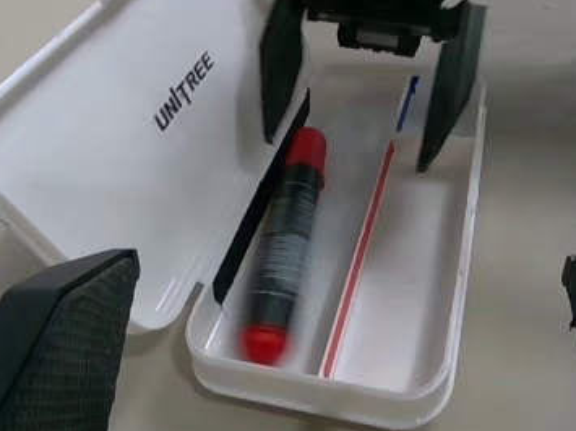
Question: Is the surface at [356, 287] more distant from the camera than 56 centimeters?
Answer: No

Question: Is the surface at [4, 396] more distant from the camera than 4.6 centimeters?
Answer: Yes

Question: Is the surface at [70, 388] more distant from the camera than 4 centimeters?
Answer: Yes

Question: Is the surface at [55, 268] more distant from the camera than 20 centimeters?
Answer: No

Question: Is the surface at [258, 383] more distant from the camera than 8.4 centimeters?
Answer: Yes

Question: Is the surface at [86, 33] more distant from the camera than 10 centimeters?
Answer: Yes

